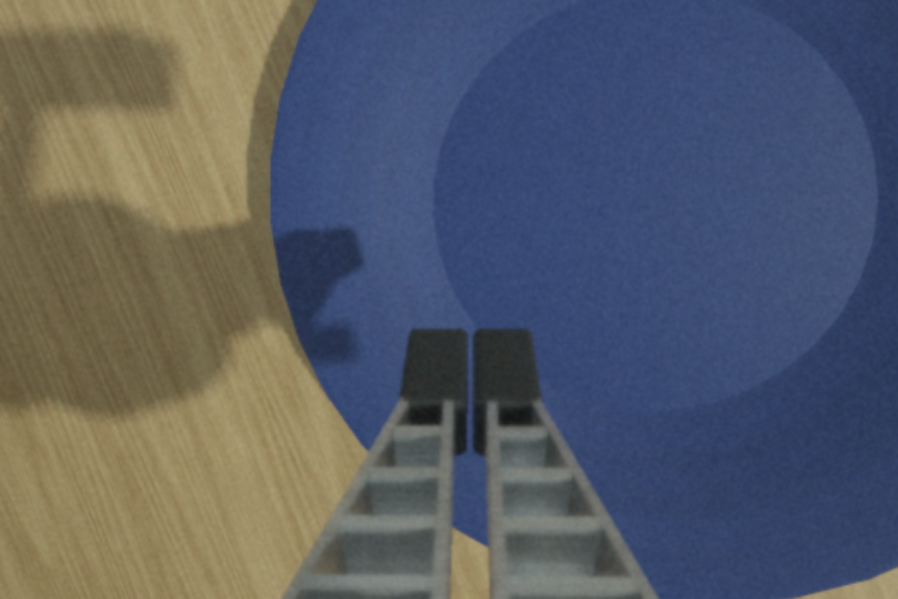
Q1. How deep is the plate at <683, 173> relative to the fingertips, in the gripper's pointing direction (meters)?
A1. Approximately 0.069 m.

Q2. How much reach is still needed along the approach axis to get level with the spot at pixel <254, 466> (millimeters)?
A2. 62 mm.

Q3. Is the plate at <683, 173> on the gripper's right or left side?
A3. My answer: right.

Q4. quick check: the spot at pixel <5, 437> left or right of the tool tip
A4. Hmm, left.

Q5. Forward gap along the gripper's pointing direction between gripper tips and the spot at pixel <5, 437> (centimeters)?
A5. 8.8 cm along the approach axis.

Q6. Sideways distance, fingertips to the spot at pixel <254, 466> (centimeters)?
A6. I'd say 8.5 cm left.

